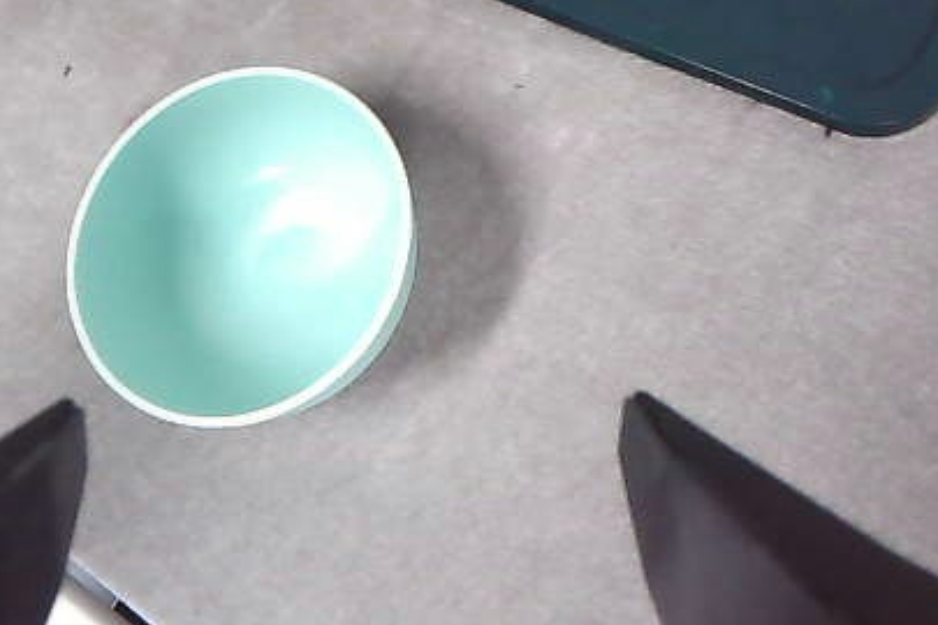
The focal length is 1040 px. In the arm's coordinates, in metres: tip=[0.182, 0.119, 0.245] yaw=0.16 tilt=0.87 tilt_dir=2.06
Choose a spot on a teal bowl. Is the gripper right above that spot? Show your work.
Teal bowl: at (244, 234)
Where the gripper would land: (617, 582)
Offset right in the image ≈ -0.122 m
Offset up in the image ≈ 0.122 m
Image right, in the arm's axes = (cos(yaw), sin(yaw)) = (cos(0.16), sin(0.16)) = (0.987, 0.159)
Image up, in the arm's axes = (-sin(yaw), cos(yaw)) = (-0.159, 0.987)
Move = offset right × image right + offset up × image up = -0.122 × (0.987, 0.159) + 0.122 × (-0.159, 0.987) = (-0.140, 0.101) m
Target = tip + move = (0.182, 0.119) + (-0.140, 0.101) = (0.042, 0.220) m
Distance to move = √((-0.140)² + 0.101²) = 0.173 m
Lined up (within 0.02 m)? 0.173 ≥ 0.02, so no
